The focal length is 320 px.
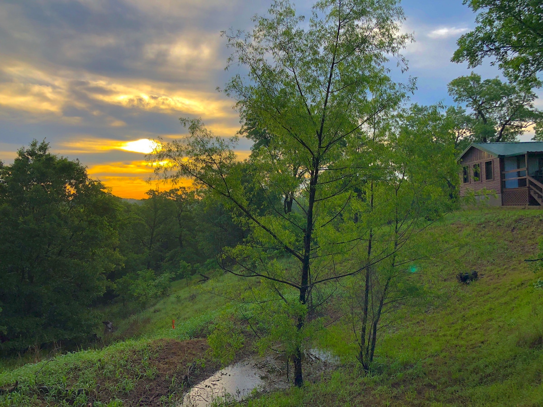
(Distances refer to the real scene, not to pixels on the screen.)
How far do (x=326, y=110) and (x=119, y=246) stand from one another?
32.4 metres

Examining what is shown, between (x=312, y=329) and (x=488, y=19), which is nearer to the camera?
(x=312, y=329)

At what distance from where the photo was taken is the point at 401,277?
8.40m

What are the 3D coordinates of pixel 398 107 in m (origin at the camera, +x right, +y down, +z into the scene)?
(3.05, -2.31, 7.75)

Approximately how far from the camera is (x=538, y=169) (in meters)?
20.1

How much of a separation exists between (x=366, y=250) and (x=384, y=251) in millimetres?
754

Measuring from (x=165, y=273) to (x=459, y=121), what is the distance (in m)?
35.4

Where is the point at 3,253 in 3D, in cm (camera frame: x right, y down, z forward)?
(-1447, 272, 1738)

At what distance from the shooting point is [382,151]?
7.82m

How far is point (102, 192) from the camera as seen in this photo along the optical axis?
2378 cm

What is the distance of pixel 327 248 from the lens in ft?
24.6

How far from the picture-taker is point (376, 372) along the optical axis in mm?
8570

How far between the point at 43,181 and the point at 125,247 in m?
16.2

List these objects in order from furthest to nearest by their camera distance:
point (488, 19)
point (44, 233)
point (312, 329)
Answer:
1. point (44, 233)
2. point (488, 19)
3. point (312, 329)

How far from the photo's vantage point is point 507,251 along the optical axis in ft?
45.5

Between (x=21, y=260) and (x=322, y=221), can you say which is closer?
(x=322, y=221)

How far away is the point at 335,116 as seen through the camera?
7047mm

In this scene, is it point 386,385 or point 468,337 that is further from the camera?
point 468,337

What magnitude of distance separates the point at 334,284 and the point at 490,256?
785 cm

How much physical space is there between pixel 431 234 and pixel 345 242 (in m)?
2.62

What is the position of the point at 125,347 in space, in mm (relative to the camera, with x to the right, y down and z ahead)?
(-4540, 4484, 9984)

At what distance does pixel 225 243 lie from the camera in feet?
95.6

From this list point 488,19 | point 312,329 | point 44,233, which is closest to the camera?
point 312,329
